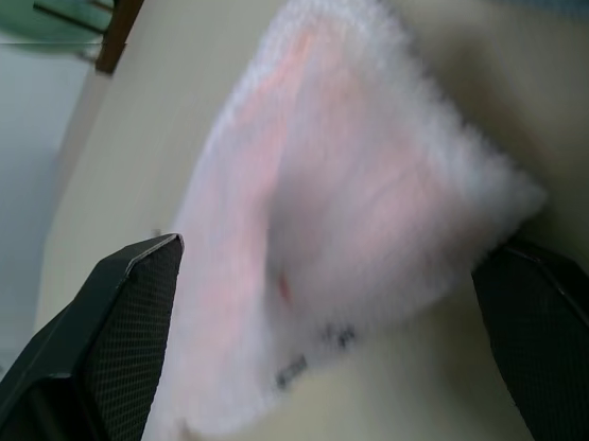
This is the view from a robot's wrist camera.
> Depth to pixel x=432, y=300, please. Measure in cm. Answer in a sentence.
I'd estimate 8.3 cm.
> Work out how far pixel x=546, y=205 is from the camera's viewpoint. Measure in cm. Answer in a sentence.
The depth is 7.8 cm.
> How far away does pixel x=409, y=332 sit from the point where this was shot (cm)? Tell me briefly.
Roughly 8.6 cm from the viewpoint.
